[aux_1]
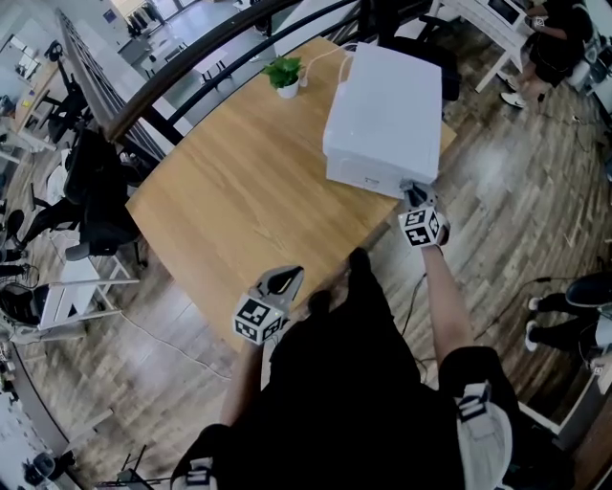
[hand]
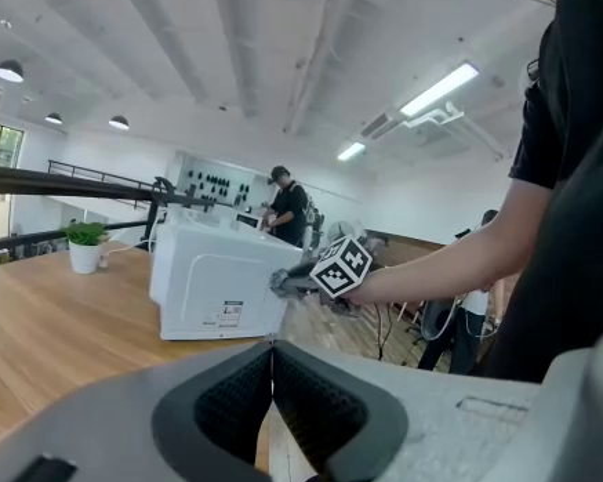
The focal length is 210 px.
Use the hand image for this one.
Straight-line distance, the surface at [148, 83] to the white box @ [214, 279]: 606 centimeters.
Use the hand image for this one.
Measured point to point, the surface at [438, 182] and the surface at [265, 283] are 415 centimeters apart.
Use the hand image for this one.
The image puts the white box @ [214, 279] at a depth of 40 centimeters.
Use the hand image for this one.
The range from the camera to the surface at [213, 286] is 40 centimeters.
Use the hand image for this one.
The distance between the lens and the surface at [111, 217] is 372 centimeters.
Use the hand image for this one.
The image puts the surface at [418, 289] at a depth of 34 centimeters.
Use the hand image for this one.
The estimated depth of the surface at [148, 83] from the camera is 351 centimeters.
